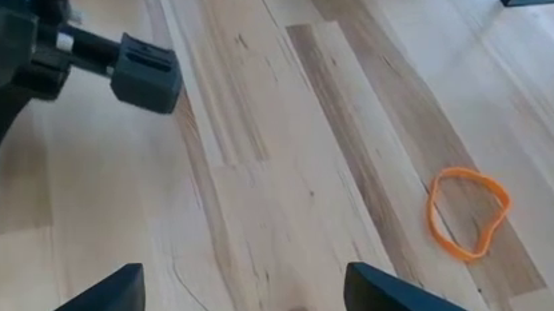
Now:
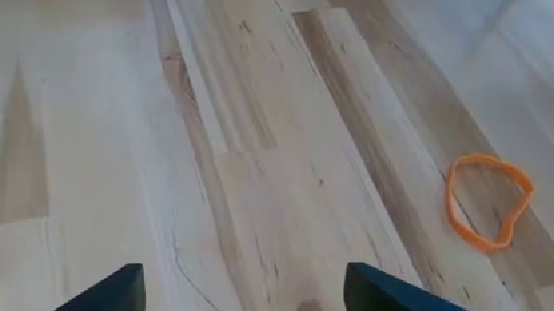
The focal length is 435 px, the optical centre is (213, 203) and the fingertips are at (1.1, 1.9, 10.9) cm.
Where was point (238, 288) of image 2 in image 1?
[232, 295]
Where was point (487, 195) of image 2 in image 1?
[467, 207]
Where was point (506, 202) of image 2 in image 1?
[485, 213]
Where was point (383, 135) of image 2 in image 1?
[371, 148]
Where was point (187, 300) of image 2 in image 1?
[184, 306]
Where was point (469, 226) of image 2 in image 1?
[449, 236]
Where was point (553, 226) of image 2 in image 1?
[527, 237]
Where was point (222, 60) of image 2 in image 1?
[218, 74]
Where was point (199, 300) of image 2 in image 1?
[195, 306]
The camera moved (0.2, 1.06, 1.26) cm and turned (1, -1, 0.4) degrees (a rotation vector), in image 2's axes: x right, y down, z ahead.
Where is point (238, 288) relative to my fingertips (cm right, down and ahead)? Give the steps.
Same point in image 1: (232, 295)
Lens distortion: small
Without the rotation = (232, 295) rotated by (-1, 1, -0.4) degrees = (240, 303)
Shift in y = 303 - 288 = 15 px
Pixels from centre = 303 - 203 = 100 px
Depth = (focal length × move down - pixels from centre × move ahead) / shift = (435 × 1.06 - 100 × 1.26) / 15 = (461.1 - 126) / 15 = 335.1 / 15 = 22.3 cm
Right of the camera = (x - centre x) × depth / focal length = (238 - 213) × 22.3 / 435 = 1.3 cm
Down from the camera = (y - centre y) × depth / focal length = (288 - 203) × 22.3 / 435 = 4.4 cm
From the fingertips = (right, down, depth) - fingertips = (1.3, 4.4, 22.3) - (1.1, 1.9, 10.9) = (0.2, 2.5, 11.4) cm
If I closed now, would that point be between the fingertips? no
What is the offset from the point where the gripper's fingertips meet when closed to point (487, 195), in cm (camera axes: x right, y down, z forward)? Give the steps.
Same point in image 1: (467, 207)
Lens distortion: small
Without the rotation = (467, 207) rotated by (-1, 1, -0.4) degrees = (477, 213)
Shift in y = 213 - 195 = 18 px
Pixels from centre = 213 - 203 = 10 px
Depth = (focal length × move down - pixels from centre × move ahead) / shift = (435 × 1.06 - 10 × 1.26) / 18 = (461.1 - 12.6) / 18 = 448.5 / 18 = 24.9 cm
Right of the camera ≈ 15.9 cm
Down from the camera ≈ -0.5 cm
From the fingertips = (right, down, depth) - fingertips = (15.9, -0.5, 24.9) - (1.1, 1.9, 10.9) = (14.8, -2.4, 14.0) cm
If I closed now, would that point be between the fingertips? no
